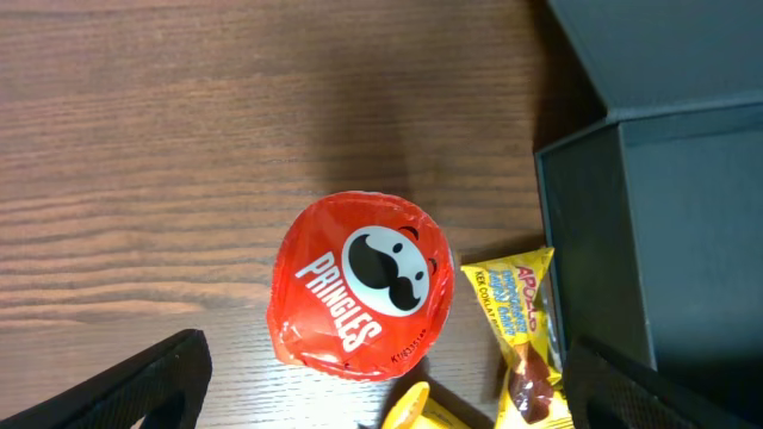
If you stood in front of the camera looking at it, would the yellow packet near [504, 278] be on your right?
no
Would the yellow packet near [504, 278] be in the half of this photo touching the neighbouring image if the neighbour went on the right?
yes
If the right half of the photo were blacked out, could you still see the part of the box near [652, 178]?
no
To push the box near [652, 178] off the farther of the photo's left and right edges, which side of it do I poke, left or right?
right
